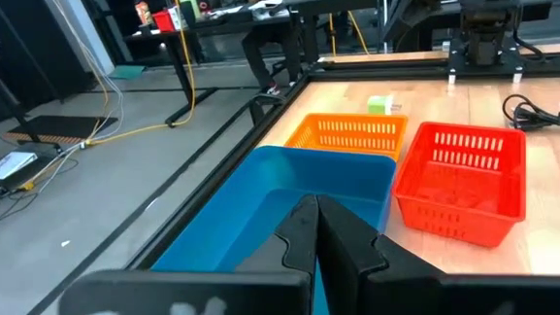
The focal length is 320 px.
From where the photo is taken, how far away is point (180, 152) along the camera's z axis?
240.5 cm

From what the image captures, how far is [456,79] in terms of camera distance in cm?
62.2

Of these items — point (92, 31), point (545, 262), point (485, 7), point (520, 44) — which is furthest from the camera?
point (92, 31)

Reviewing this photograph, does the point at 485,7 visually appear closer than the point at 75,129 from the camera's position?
Yes

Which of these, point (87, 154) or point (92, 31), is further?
point (92, 31)

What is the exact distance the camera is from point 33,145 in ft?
9.737

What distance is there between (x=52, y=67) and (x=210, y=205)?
450.8 centimetres

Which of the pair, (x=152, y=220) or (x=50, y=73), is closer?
(x=152, y=220)

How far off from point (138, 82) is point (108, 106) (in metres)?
0.697

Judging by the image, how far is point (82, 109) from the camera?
3.721 meters

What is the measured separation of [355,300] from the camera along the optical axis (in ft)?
0.222

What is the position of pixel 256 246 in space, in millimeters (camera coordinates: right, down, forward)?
(-27, 104, 368)

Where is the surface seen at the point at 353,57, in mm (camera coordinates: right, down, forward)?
(200, -270, 845)

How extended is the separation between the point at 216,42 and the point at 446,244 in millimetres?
3954

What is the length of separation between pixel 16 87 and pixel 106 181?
2.355 m

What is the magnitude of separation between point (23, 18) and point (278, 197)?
14.643 feet

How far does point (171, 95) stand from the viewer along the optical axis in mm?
3506

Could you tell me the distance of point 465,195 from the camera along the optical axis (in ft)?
1.208

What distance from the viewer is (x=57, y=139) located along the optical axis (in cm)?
309.0

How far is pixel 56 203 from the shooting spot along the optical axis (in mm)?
2168

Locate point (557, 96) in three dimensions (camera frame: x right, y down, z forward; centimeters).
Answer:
(45.5, -9.9, 50.2)

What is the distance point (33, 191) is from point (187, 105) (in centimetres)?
141.8

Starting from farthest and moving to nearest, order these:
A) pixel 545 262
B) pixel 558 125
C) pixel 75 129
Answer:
pixel 75 129, pixel 558 125, pixel 545 262
